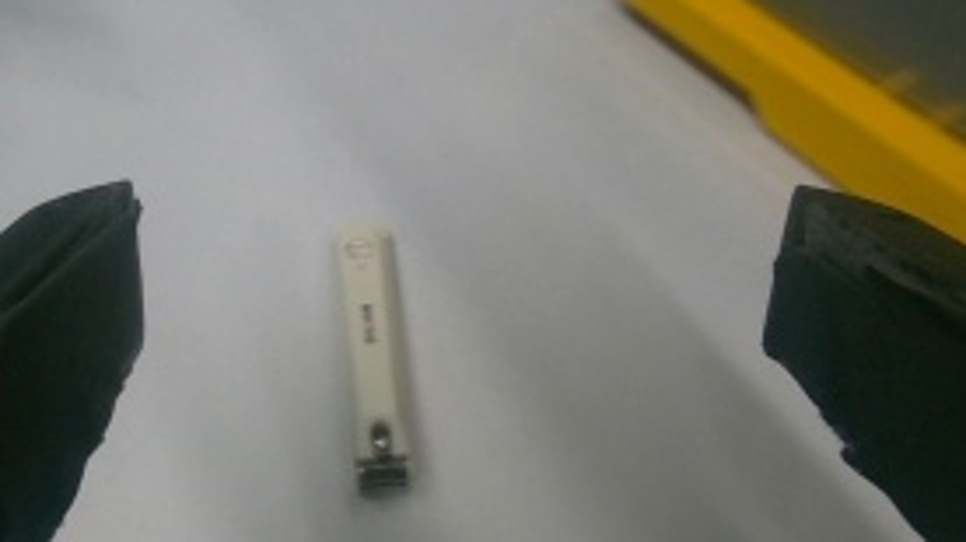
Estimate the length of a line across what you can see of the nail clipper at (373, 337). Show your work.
Real span ≈ 6.6 cm
Edge pixels: (364, 227), (386, 488)
Span in the image = √((386 − 364)² + (488 − 227)²) = 262 px
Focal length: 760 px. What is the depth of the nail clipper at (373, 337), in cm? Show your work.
Distance = focal length × real span ÷ span in the image = 760 × 6.6 ÷ 262 = 19.1 cm
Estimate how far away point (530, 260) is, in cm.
20.5
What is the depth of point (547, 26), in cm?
27.2
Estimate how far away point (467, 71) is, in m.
0.26
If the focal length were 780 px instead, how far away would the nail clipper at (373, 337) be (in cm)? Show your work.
Distance = focal length × real span ÷ span in the image = 780 × 6.6 ÷ 262 = 19.6 cm
